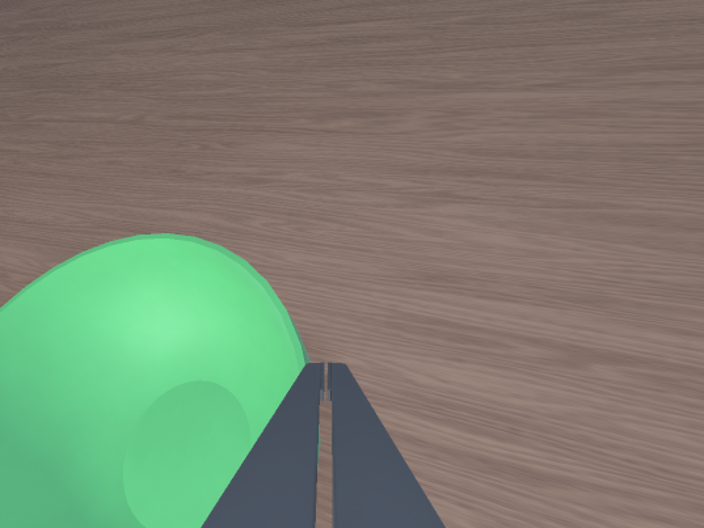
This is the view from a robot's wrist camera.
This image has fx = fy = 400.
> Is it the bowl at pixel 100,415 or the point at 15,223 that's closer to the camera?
the bowl at pixel 100,415
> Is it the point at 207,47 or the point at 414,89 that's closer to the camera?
the point at 414,89
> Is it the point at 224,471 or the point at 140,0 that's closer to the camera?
the point at 224,471
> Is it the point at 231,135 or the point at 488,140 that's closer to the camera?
the point at 488,140
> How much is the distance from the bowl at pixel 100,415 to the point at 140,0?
552 millimeters
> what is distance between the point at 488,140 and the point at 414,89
82 millimeters
